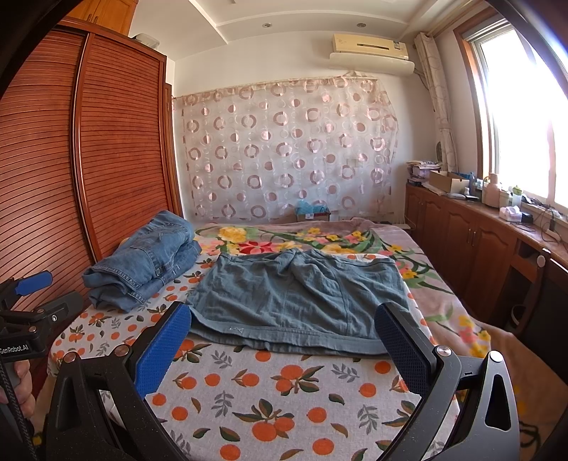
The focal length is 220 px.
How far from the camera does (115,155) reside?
33.12 inches

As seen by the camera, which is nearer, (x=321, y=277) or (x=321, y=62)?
(x=321, y=277)

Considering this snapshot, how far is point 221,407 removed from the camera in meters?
0.17

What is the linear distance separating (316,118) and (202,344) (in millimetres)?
2165

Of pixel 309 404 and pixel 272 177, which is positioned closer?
pixel 309 404

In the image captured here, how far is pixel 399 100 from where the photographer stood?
5.503ft

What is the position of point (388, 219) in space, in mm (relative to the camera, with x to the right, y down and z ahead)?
(1102, -246, 2099)

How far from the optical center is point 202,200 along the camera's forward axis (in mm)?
2341

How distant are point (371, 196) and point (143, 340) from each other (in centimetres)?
225.9

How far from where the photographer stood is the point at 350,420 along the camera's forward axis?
0.15m

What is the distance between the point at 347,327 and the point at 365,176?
2.03 m

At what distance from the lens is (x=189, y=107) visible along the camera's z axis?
1.96 metres

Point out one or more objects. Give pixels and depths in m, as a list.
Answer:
- floral blanket [319, 241]: 1.245 m

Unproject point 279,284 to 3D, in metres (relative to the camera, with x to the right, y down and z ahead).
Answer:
(-0.005, 0.071, 0.384)

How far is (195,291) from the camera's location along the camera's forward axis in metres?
0.37

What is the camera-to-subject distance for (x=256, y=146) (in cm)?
206.1

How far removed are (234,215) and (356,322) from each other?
7.224ft
